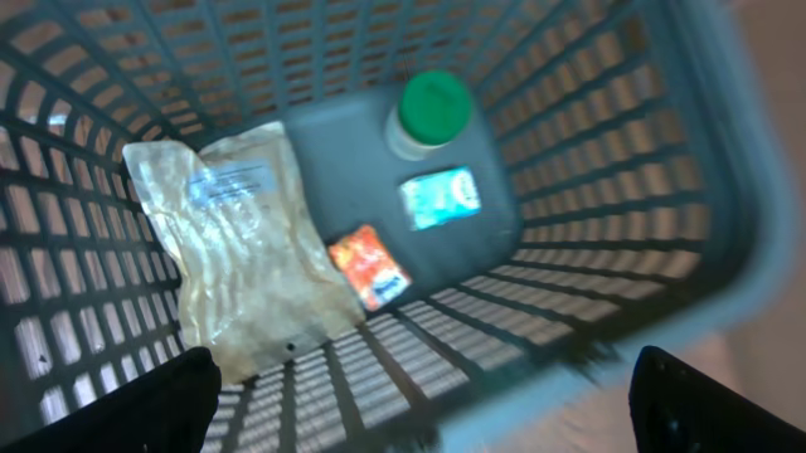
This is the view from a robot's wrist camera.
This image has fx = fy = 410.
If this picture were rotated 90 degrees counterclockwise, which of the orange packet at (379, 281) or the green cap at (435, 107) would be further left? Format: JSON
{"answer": "the green cap"}
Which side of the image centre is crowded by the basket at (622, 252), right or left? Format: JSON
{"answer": "right"}
